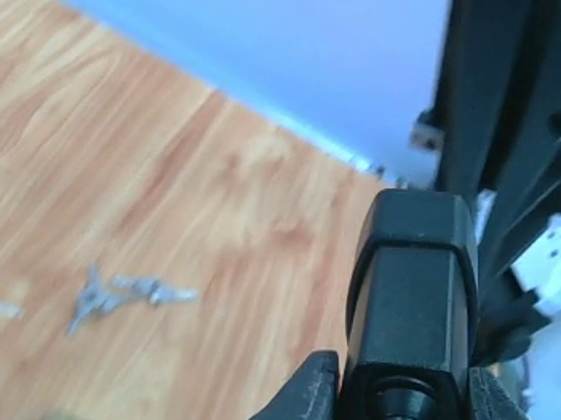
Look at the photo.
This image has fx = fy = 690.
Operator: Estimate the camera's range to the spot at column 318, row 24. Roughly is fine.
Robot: 86 centimetres.
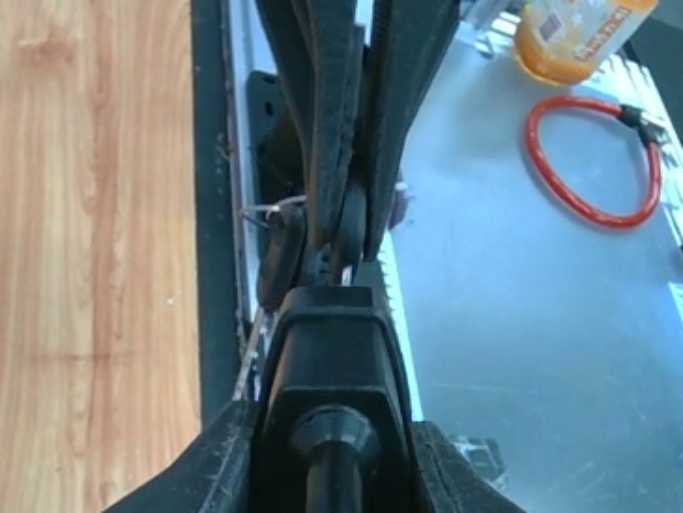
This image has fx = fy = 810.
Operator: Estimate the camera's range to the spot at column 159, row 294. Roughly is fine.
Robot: 54 centimetres.
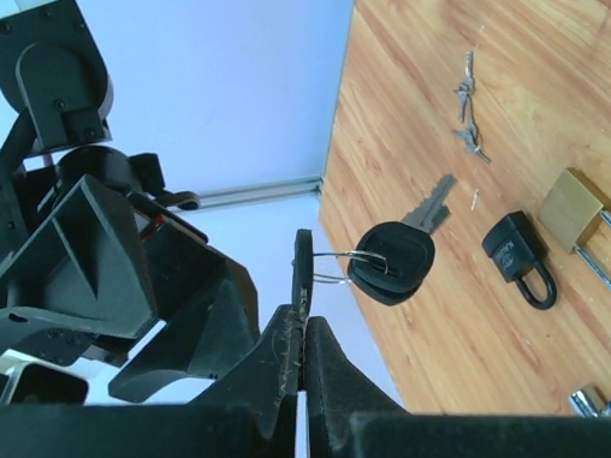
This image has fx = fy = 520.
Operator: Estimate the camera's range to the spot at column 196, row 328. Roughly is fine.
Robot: 25 centimetres.
